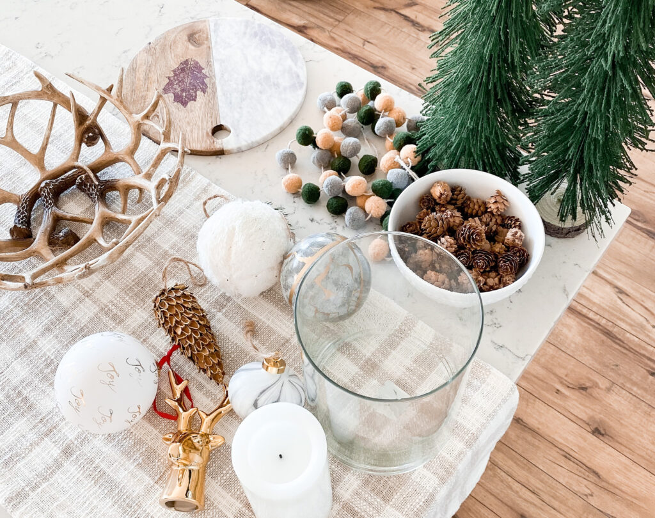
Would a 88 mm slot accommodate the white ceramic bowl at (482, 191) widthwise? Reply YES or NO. NO
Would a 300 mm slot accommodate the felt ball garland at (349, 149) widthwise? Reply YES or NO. YES
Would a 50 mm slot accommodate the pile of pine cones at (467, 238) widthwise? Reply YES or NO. NO
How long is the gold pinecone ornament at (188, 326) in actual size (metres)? 0.120 m
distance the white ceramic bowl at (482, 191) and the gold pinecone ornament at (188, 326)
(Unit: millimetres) 322 mm
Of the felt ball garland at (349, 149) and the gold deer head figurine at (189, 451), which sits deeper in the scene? The felt ball garland
